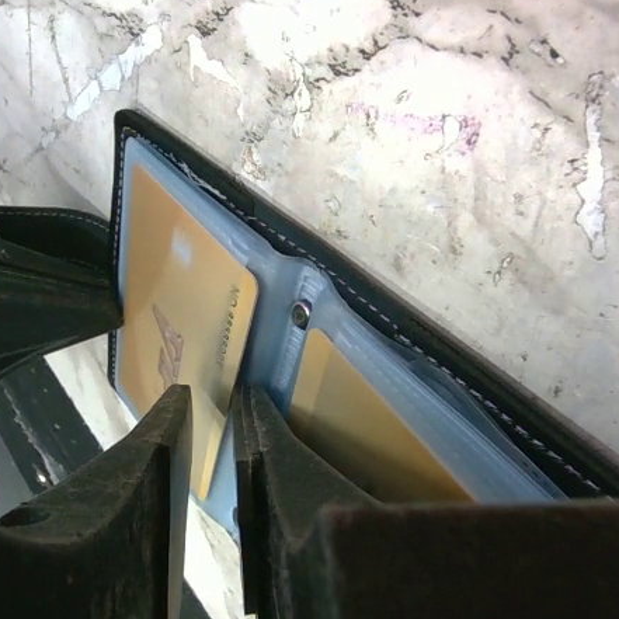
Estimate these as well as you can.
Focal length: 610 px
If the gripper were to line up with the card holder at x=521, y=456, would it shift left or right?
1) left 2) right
2) right
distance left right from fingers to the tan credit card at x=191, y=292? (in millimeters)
Left 6 millimetres
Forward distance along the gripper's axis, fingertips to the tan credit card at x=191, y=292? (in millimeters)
20 millimetres
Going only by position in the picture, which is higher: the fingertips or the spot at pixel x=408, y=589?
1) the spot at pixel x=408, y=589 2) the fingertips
2) the fingertips
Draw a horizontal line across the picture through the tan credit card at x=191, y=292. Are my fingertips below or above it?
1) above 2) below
2) below
